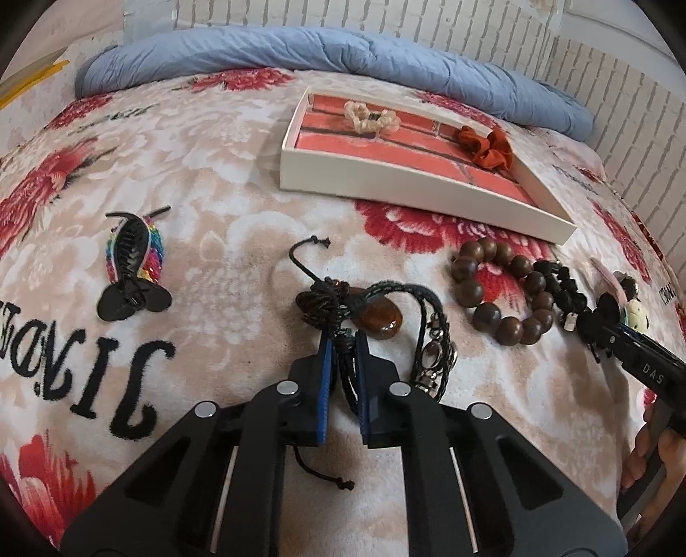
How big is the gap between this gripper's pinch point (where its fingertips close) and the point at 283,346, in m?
0.030

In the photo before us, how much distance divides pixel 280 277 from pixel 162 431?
0.106 meters

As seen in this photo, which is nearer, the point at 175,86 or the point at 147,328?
the point at 147,328

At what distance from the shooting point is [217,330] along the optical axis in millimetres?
122

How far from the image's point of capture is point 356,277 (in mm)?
160

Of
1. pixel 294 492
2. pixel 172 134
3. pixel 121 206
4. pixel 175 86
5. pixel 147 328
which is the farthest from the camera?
pixel 175 86

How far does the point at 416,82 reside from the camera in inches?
24.23

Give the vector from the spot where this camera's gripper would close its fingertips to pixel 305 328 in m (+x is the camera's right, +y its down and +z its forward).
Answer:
(-0.019, -0.006, 0.002)

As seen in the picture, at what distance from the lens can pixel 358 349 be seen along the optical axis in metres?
0.102

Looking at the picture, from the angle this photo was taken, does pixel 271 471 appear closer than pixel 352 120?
Yes

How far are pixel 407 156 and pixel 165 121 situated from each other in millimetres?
340

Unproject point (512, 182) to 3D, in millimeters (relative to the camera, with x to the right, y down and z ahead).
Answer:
(255, -136, 321)

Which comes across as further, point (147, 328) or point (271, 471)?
point (147, 328)

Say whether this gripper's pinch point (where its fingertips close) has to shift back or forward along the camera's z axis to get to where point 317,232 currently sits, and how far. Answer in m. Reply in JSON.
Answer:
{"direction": "forward", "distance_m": 0.048}

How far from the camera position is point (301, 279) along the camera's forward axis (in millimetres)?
151

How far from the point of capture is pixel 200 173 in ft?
0.634

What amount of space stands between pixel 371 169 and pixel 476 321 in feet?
0.415

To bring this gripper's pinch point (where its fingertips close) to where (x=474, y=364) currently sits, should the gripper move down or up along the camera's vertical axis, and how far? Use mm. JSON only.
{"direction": "down", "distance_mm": 19}

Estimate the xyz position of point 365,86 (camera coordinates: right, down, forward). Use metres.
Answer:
(0.053, -0.437, 0.509)

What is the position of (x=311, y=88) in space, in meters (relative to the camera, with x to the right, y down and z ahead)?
(-0.045, -0.270, 0.319)

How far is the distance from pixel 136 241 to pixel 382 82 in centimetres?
72.7

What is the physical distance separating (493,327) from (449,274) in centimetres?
5.0

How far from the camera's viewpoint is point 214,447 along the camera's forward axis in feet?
0.172

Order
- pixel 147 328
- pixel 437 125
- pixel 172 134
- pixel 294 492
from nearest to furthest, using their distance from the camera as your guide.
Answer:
pixel 294 492 < pixel 147 328 < pixel 172 134 < pixel 437 125

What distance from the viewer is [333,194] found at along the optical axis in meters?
0.200

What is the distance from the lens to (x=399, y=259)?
0.176 meters
